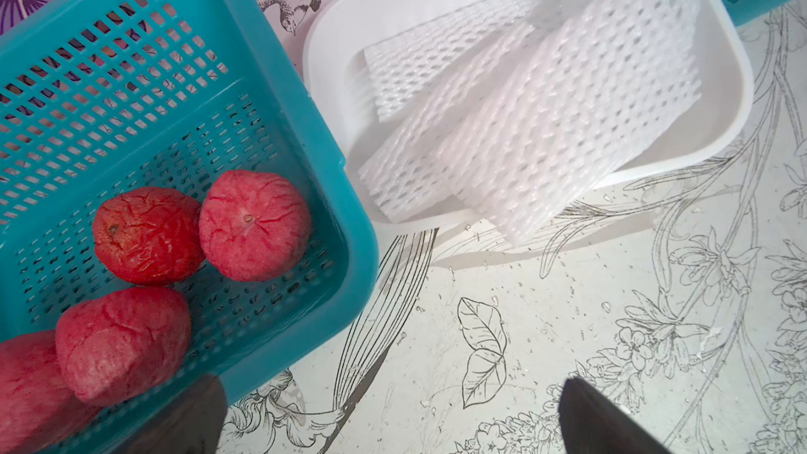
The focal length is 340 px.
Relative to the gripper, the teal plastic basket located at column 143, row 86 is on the left.
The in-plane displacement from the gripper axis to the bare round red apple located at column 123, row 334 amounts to 16.4 cm left and 7.2 cm down.
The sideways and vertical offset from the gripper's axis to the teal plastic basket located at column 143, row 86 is 19.9 cm left and 4.3 cm up.
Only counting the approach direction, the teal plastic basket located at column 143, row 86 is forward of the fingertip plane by 22.0 cm.
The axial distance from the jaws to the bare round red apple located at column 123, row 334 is 8.9 cm.
